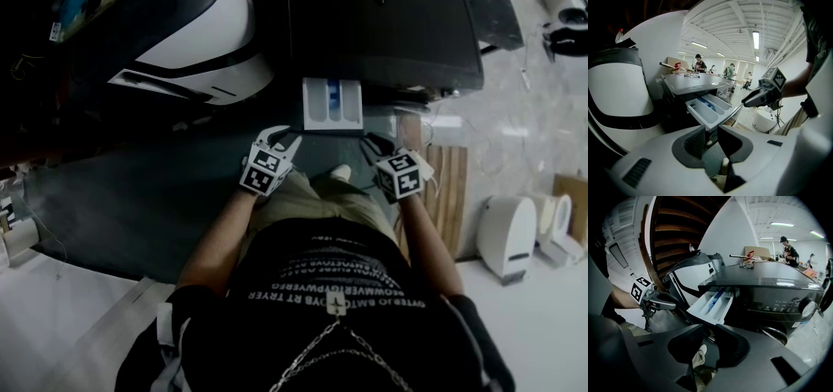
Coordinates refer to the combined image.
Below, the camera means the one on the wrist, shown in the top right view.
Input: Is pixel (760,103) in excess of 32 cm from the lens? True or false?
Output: false
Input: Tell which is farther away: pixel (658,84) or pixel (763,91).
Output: pixel (658,84)
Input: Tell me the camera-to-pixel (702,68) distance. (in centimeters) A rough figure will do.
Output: 229 cm
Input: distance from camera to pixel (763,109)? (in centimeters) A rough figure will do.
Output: 158 cm
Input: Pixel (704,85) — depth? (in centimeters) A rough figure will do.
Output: 30 cm
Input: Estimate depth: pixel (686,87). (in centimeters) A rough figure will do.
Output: 25 cm
